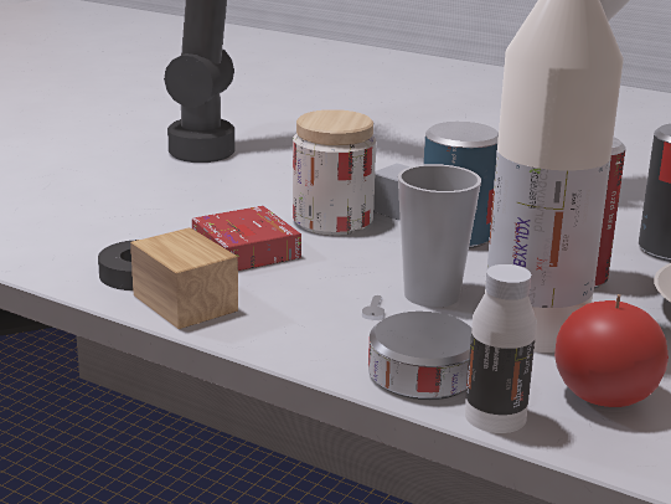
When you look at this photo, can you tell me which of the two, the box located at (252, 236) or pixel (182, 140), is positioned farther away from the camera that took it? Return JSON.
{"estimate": "pixel (182, 140)"}
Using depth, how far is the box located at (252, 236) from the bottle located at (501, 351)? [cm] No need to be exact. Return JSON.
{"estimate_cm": 35}
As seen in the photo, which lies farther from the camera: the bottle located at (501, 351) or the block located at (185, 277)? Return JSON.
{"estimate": "block"}
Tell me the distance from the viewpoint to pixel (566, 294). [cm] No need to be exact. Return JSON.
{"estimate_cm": 86}
